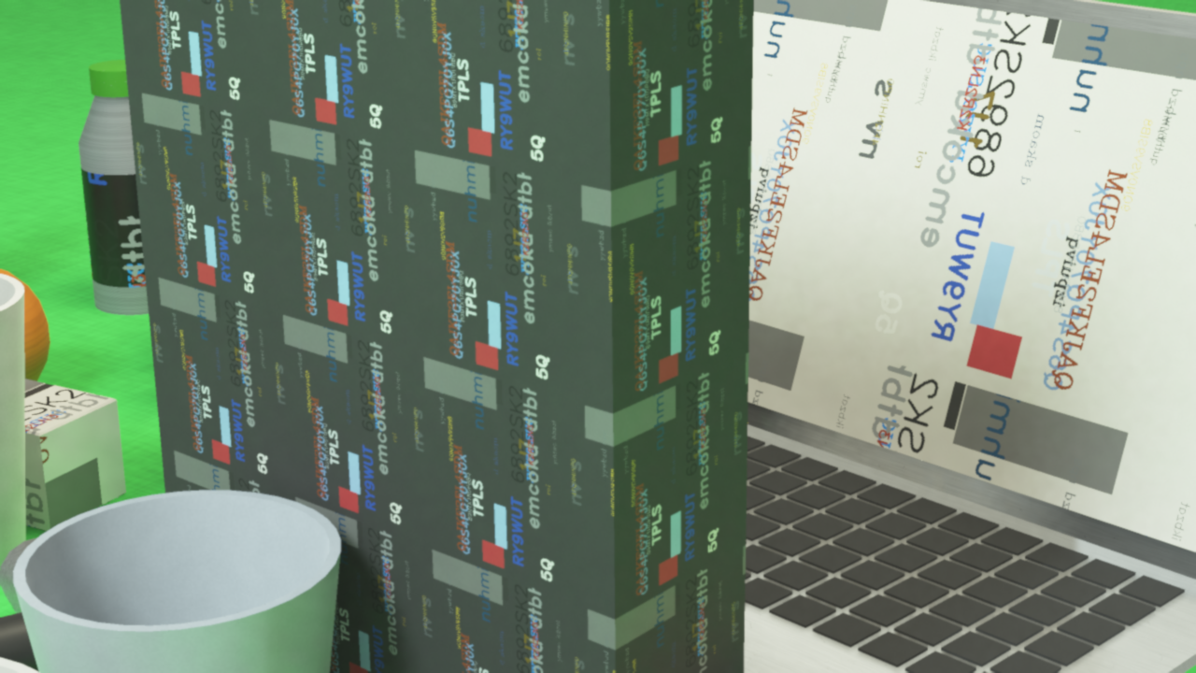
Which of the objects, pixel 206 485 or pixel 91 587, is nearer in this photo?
pixel 91 587

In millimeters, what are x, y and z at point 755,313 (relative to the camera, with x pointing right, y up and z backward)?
(66, 10, -822)

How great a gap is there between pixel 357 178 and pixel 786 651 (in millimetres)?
228

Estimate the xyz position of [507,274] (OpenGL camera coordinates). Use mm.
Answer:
(-22, 15, -480)

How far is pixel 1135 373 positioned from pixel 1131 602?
0.087 meters

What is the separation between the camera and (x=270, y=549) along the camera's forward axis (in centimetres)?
55.7

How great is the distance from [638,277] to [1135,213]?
30.7 cm

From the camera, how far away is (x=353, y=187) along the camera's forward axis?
50.8 cm

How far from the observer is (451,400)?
50.5 centimetres

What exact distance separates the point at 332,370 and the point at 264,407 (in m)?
0.035

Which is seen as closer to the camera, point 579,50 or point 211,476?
point 579,50

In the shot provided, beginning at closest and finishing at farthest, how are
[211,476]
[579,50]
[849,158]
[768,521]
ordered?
[579,50]
[211,476]
[768,521]
[849,158]

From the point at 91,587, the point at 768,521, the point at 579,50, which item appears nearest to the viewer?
the point at 579,50

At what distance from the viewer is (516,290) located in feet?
1.572

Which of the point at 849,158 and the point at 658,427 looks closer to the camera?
the point at 658,427

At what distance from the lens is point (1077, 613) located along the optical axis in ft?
2.155

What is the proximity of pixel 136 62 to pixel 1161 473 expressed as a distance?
379 millimetres

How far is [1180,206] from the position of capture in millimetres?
696

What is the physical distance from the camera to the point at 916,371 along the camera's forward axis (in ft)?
2.511

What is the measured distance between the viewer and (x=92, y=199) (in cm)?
98.8

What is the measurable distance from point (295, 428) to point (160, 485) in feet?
0.869

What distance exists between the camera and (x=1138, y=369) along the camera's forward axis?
0.701m

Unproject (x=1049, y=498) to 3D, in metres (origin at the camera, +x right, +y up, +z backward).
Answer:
(0.167, -0.060, -0.721)
